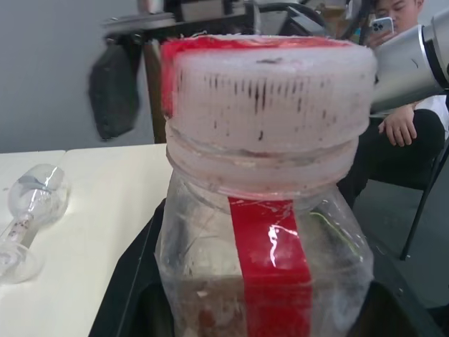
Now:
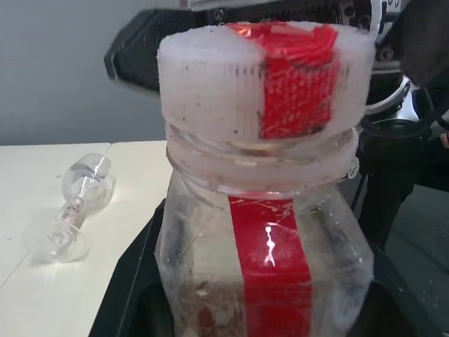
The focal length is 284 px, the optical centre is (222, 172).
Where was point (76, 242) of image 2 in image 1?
[25, 262]
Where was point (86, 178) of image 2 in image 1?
[36, 191]
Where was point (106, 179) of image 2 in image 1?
[58, 191]
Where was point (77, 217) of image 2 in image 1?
[26, 234]
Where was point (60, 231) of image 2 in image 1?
[6, 251]
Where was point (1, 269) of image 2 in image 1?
out of view
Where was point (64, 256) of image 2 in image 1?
[11, 277]
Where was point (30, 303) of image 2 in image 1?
out of view
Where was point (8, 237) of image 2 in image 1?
out of view
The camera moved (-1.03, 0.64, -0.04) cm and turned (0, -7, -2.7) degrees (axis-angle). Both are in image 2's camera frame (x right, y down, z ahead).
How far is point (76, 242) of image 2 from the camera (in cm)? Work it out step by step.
Same point in image 1: (25, 262)
Lens distortion: too large to triangulate
Depth ≈ 36.2 cm
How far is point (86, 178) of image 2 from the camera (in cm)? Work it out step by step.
Same point in image 1: (36, 191)
Lens distortion: small
Without the rotation = (36, 191) rotated by (0, 7, 2.7) degrees = (81, 182)
Disparity in x = 81 - 86 = -5 px, too small to triangulate
Depth ≈ 42.8 cm
